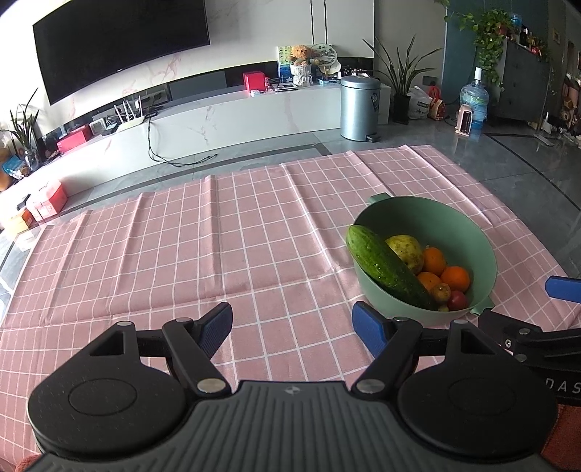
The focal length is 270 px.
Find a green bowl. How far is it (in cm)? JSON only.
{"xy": [434, 223], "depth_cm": 36.3}
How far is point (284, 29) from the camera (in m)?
1.369
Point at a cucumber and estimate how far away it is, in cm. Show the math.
Location: (374, 256)
Endpoints: (377, 283), (401, 259)
Span in the image = sqrt((401 - 377)^2 + (283 - 259)^2) = 34 px
Real span ≈ 3.4 cm
Distance = focal length * real span / span in the image = 270 * 3.4 / 34 = 27.0 cm
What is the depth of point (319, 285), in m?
0.360
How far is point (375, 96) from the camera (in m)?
1.373
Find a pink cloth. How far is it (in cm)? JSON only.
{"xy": [255, 240], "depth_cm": 43.1}
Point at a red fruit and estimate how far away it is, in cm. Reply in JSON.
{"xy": [458, 302], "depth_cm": 27.3}
